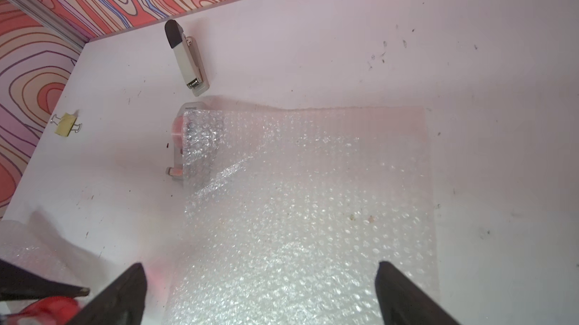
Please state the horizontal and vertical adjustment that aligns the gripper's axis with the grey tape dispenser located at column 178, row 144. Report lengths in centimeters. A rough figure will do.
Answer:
left 13 cm, down 8 cm
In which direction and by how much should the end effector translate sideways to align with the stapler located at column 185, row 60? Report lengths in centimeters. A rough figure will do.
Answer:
left 15 cm
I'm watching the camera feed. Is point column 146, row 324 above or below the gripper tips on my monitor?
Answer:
below
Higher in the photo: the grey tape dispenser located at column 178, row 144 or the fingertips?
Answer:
the grey tape dispenser located at column 178, row 144
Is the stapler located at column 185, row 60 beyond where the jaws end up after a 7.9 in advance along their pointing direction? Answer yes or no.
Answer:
yes
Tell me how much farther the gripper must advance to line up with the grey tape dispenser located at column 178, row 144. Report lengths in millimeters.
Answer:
248 mm
